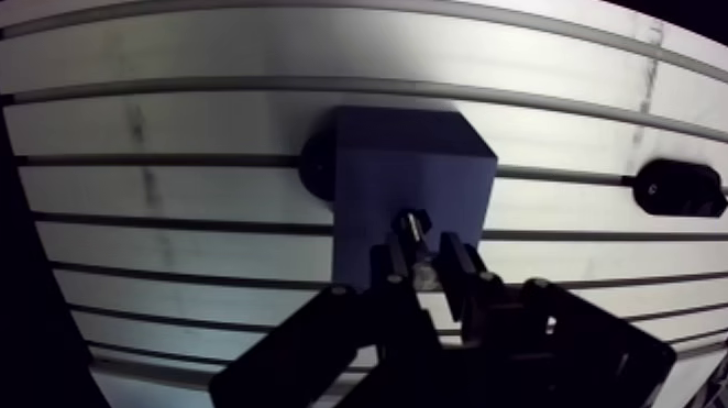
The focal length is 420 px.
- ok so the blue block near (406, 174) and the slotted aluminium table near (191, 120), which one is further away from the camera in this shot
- the slotted aluminium table
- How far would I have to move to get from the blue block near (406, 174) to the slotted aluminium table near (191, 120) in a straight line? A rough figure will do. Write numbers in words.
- fourteen centimetres
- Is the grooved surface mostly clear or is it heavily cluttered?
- The grooved surface is mostly clear.
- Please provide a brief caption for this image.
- Robotic gripper at a bluish-purple block on a grooved surface
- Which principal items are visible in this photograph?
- The photograph shows a dark gripper, a bluish-purple block, a black rounded fixture at the right and a pale grooved surface.
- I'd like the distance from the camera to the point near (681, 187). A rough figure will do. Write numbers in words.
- twenty-six centimetres
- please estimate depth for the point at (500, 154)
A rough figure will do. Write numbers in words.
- twenty-six centimetres
